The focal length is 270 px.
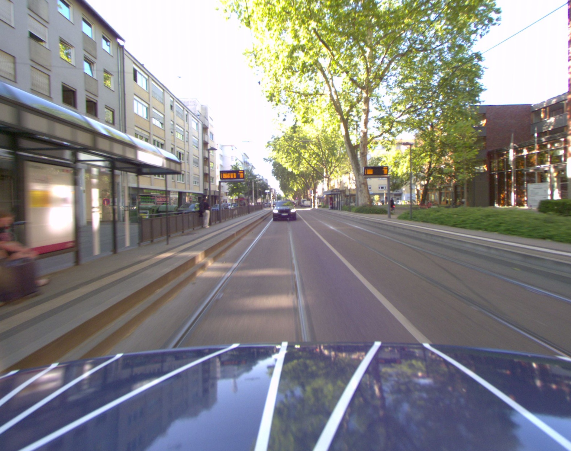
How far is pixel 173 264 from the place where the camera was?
626 cm

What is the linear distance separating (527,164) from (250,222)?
1272 inches

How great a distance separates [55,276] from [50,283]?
0.72 metres

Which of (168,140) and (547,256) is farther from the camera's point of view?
(168,140)

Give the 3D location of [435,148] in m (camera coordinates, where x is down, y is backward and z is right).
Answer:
(-8.78, -30.76, 17.08)

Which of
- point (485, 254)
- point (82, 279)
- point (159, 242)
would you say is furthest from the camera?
point (159, 242)

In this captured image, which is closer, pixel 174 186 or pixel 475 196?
pixel 174 186

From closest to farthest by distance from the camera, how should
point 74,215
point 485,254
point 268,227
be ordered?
point 74,215 → point 485,254 → point 268,227

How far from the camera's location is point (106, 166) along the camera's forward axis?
18.7 ft

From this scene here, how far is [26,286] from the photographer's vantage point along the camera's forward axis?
373 cm

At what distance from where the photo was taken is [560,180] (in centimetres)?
2434

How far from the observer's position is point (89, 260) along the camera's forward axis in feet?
26.4

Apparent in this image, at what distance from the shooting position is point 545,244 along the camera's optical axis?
7.94 meters

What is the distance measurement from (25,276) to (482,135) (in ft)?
147

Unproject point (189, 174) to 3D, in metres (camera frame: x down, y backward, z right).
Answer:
(-7.19, -38.07, -13.48)

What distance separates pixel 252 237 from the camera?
519 inches

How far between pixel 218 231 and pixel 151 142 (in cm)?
1930

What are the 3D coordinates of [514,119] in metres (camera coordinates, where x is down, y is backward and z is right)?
(-13.97, -35.14, 29.94)

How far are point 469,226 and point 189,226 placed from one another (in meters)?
12.1

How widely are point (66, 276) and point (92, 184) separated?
213 cm

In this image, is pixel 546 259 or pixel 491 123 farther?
pixel 491 123

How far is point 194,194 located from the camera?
4041 centimetres

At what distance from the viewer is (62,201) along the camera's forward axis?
18.2ft
